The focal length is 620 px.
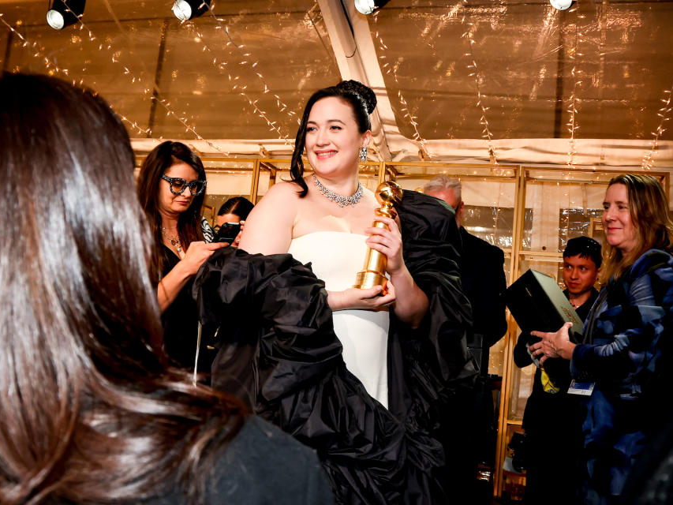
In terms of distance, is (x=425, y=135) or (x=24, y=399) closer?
(x=24, y=399)

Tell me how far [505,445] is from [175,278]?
4.30 metres

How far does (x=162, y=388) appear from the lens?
0.72 m

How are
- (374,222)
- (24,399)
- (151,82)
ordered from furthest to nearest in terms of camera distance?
(151,82), (374,222), (24,399)

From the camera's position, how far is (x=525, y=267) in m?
6.45

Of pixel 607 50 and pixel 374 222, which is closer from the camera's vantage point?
pixel 374 222

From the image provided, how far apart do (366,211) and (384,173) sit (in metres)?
3.87

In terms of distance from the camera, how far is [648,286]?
8.17 ft

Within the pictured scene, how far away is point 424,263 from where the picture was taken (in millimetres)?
2318

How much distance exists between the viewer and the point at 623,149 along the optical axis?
613cm

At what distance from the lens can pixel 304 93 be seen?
20.1ft

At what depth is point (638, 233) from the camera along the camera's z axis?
279cm

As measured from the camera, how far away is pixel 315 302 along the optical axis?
1.82 metres

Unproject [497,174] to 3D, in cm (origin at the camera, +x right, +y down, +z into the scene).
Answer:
(169, -82, 656)

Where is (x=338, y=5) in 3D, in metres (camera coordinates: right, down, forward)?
(0.02, -1.99, 5.02)

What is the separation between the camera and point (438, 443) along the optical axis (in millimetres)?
2057

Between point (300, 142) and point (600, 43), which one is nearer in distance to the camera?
point (300, 142)

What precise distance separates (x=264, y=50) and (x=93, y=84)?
206cm

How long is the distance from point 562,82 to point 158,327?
5492 mm

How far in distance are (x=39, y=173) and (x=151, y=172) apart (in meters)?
2.09

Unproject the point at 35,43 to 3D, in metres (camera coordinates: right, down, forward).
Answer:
(-2.98, -2.07, 6.08)

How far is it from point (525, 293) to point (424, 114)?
3.15 m

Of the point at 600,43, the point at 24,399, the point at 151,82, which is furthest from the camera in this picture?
the point at 151,82
